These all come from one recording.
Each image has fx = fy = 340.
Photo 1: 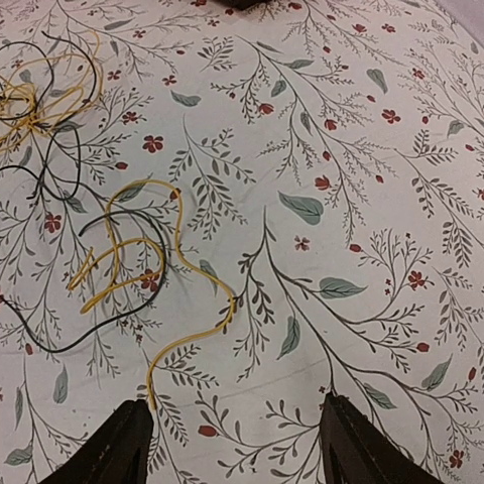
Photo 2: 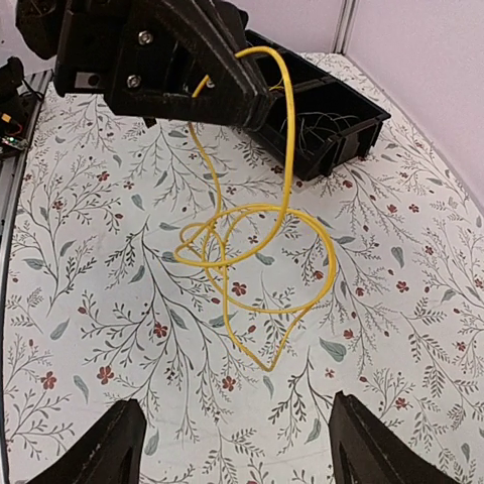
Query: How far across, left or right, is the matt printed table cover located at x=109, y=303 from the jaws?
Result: Left: 5.2 inches
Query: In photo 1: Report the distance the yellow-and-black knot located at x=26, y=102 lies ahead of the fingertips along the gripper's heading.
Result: 9.4 inches
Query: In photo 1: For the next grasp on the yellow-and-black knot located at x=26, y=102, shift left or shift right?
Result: Left
